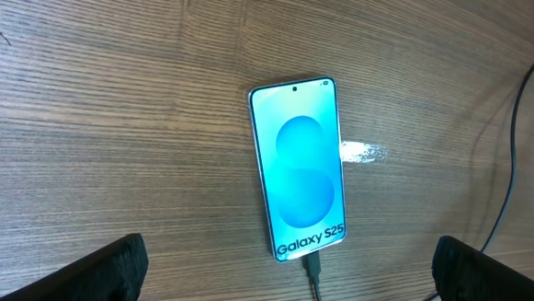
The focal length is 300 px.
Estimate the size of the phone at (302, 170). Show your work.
Physical size ≈ 14.2 cm
Endpoints: (291, 82), (313, 251)
Apparent size = sqrt((313 - 291)^2 + (251 - 82)^2) = 170 px
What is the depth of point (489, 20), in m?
0.303
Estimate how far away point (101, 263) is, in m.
0.073
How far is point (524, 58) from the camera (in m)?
0.341
